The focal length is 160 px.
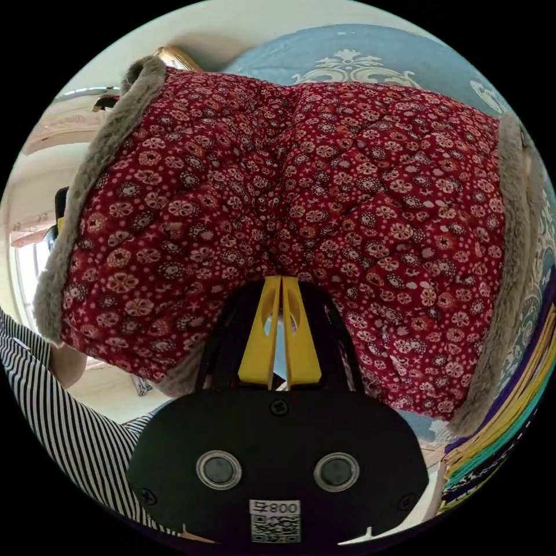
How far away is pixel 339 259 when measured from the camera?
139 millimetres

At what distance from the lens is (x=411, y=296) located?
0.103 m

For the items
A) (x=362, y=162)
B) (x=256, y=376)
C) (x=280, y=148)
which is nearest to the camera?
(x=256, y=376)

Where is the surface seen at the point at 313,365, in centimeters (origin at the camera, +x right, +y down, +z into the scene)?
(1.6, 3.6, 6.4)

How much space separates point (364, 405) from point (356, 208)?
144mm

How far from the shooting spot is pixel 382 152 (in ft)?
0.316

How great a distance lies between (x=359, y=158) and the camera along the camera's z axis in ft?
0.369

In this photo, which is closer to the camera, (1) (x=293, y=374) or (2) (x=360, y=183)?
(1) (x=293, y=374)

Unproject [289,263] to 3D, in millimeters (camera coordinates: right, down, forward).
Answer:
(13, -20, 165)

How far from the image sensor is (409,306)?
10.5cm

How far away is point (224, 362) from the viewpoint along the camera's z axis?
6.4 centimetres

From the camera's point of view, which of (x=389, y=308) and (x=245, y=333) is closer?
(x=245, y=333)

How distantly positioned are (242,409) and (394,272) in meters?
0.134

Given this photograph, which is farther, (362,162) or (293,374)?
(362,162)

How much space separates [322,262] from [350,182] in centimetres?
7.9

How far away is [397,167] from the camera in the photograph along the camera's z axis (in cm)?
9.4

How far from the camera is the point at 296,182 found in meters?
0.147

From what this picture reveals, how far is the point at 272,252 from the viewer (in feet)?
0.561

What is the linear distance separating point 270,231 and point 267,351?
0.130 meters

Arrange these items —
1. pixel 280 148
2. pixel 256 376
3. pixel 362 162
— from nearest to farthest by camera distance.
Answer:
1. pixel 256 376
2. pixel 362 162
3. pixel 280 148

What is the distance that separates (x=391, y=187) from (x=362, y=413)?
5.97 inches

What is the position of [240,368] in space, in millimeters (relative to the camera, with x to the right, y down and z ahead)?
(-16, 36, 63)

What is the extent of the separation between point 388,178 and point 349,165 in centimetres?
3.8
